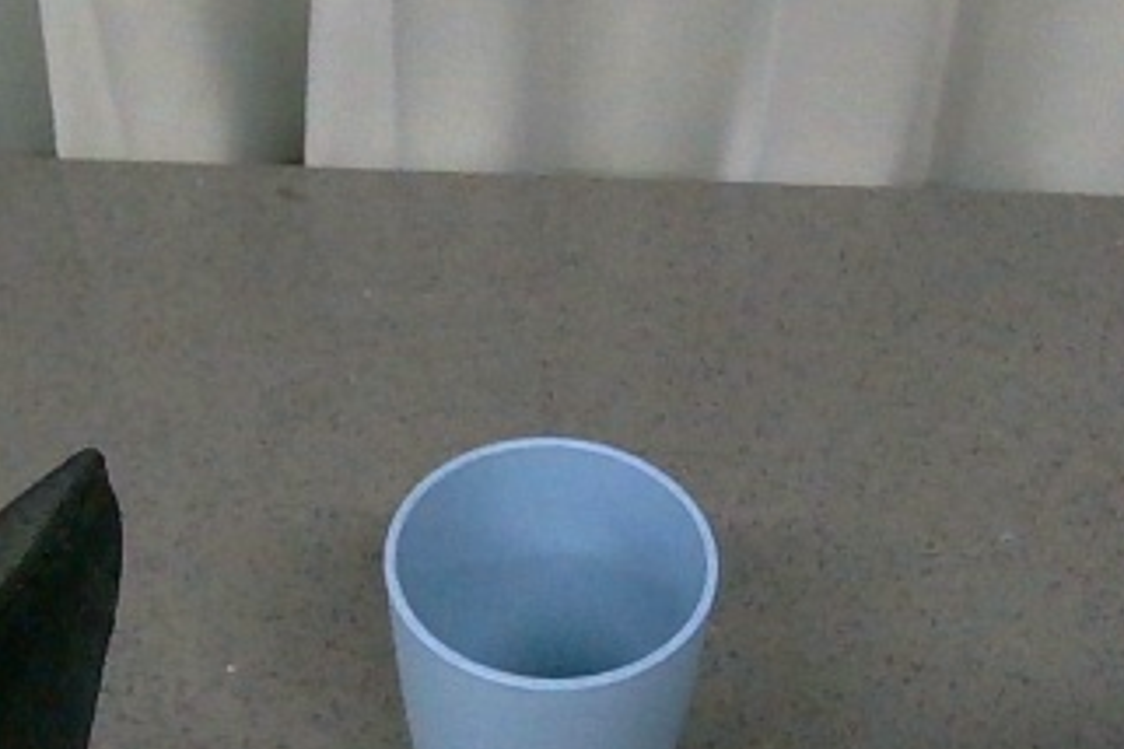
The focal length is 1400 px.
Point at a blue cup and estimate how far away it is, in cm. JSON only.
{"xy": [551, 565], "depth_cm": 37.4}
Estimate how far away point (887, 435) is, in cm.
51.4
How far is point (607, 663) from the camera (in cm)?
38.0
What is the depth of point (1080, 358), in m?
0.558
